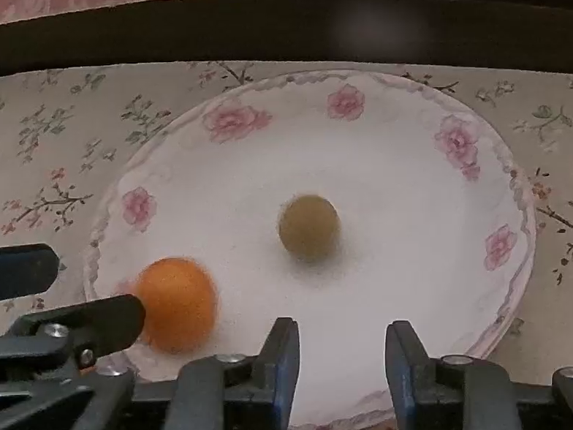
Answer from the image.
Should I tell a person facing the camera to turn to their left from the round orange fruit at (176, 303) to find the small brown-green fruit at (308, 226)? Yes
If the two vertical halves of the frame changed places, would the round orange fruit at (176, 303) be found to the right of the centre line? Yes
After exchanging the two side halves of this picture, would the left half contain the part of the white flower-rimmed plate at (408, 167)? Yes
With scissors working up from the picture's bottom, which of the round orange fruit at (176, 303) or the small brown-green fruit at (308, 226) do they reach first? The round orange fruit
